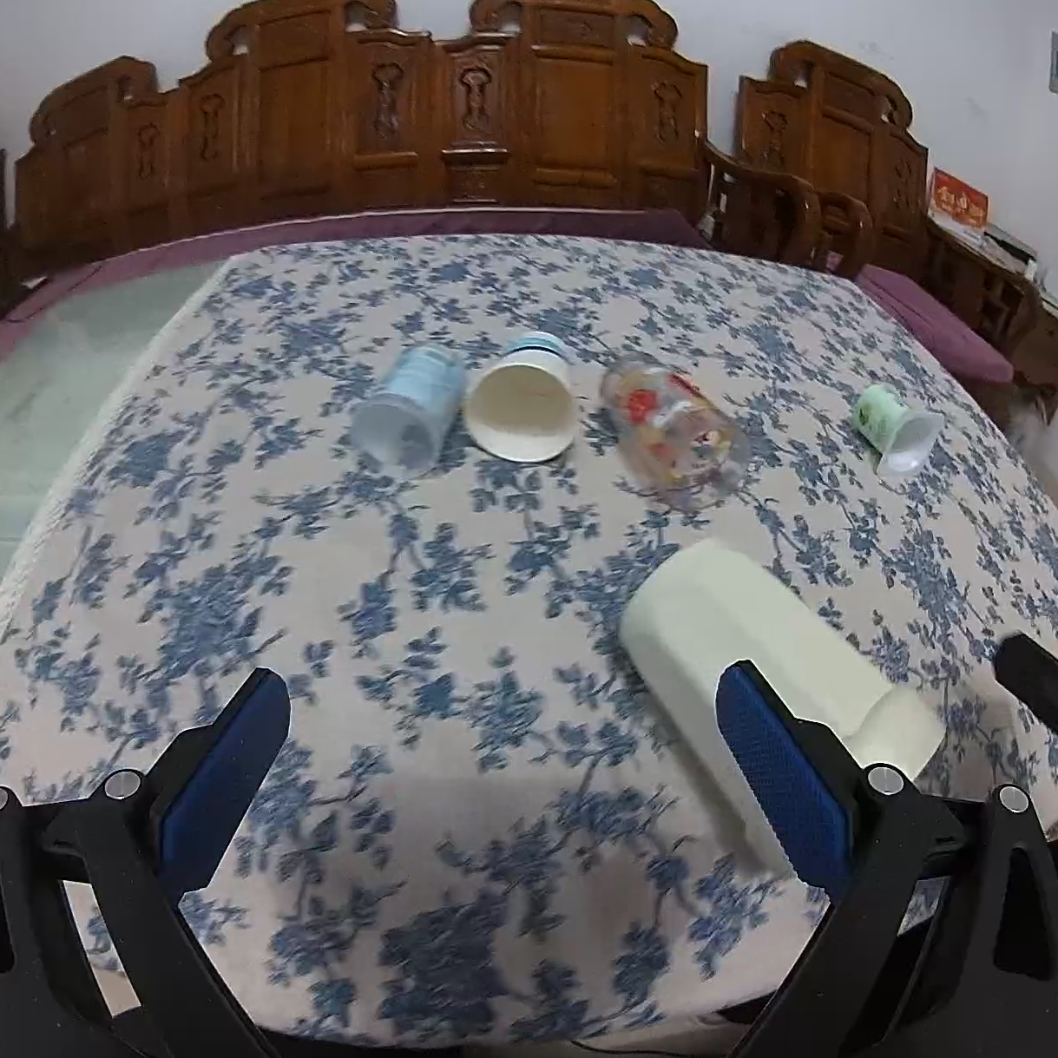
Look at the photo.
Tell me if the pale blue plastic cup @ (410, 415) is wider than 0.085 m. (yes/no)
No

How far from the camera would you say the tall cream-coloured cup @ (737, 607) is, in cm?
19.9 cm

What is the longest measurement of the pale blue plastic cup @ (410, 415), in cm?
8.5 cm

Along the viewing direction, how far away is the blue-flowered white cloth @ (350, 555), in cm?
29.2 cm

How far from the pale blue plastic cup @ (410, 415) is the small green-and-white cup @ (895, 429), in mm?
366 mm

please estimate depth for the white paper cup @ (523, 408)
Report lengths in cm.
32.9 cm

